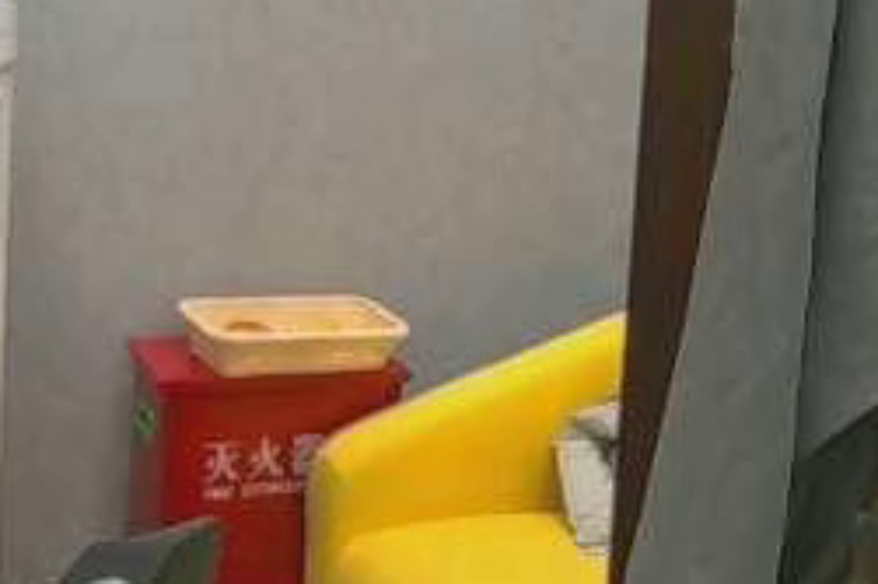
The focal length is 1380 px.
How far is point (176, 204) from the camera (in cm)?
150.9
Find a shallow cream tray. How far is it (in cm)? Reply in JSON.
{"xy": [295, 333], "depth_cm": 148.7}
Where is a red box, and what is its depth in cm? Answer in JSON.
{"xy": [222, 477], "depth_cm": 149.4}
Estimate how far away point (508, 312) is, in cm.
167.7
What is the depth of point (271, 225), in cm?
155.0
